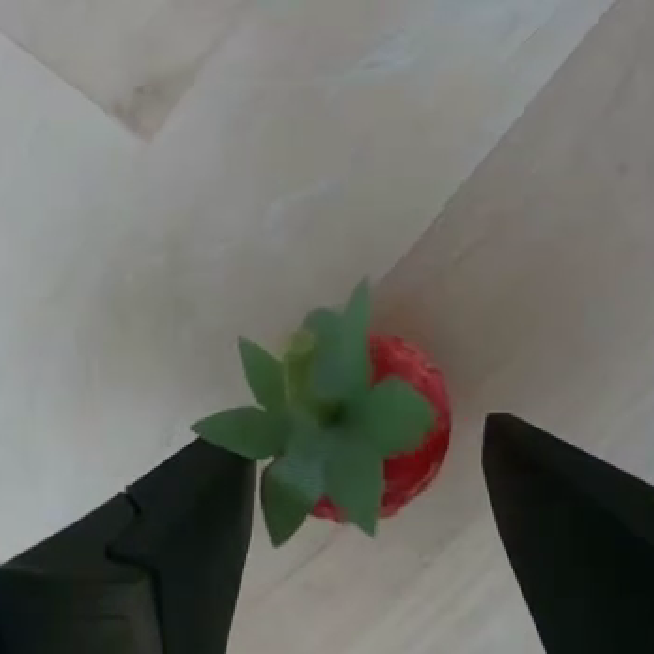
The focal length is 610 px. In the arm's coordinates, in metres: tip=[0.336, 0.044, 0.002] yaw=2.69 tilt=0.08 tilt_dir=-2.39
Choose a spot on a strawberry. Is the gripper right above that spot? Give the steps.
Strawberry: pixel (361, 425)
Where the gripper would land: (374, 447)
Gap right in the picture: about -0.003 m
Gap up in the picture: about 0.009 m
Picture right, in the arm's axes = (cos(yaw), sin(yaw)) = (cos(2.69), sin(2.69)) = (-0.900, 0.436)
Picture up, in the arm's axes = (-sin(yaw), cos(yaw)) = (-0.436, -0.900)
Move = gap right * picture right + gap up * picture up = -0.003 * (-0.900, 0.436) + 0.009 * (-0.436, -0.900) = (-0.001, -0.009) m
Goal = tip + move = (0.336, 0.044) + (-0.001, -0.009) = (0.335, 0.035) m
Length of the move = sqrt((-0.001)^2 + (-0.009)^2) = 0.009 m
Lined up (within 0.02 m)? 0.009 < 0.02, so yes
